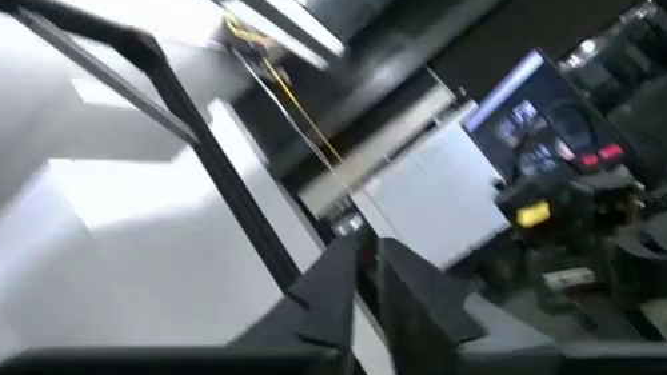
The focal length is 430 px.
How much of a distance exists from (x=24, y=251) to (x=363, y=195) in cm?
255.3

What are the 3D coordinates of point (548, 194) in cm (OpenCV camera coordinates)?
(24.2, 0.7, 48.7)

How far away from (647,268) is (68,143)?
3239mm

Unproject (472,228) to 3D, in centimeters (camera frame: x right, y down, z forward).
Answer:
(111.2, 32.9, 346.7)

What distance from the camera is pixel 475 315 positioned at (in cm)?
6.6

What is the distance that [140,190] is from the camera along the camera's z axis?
3048 millimetres

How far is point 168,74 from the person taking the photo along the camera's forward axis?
77.3 cm

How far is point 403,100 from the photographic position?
3.97m

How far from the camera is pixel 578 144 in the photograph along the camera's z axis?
1053mm

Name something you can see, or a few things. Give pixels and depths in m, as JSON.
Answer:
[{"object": "black frame bar", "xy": [227, 180], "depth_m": 0.744}]

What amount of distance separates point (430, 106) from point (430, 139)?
37.1cm

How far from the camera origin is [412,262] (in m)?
0.09

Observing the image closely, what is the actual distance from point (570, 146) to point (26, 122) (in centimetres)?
281.5

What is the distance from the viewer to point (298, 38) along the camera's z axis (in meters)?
2.95

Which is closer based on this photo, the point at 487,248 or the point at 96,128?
the point at 96,128

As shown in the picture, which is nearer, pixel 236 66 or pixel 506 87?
pixel 506 87

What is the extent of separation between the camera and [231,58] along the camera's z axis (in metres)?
4.17

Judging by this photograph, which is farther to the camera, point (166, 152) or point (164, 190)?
point (166, 152)
